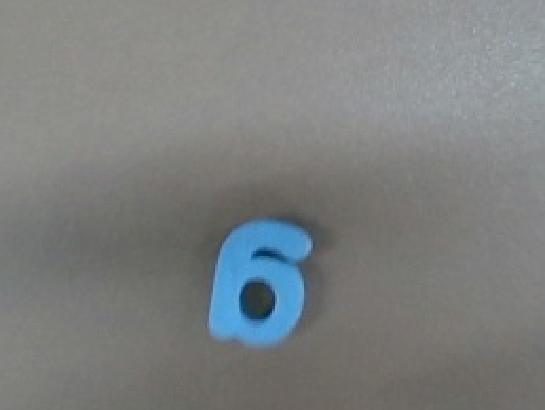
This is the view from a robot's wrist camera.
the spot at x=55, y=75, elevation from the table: 0 cm.
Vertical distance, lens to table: 21 cm.
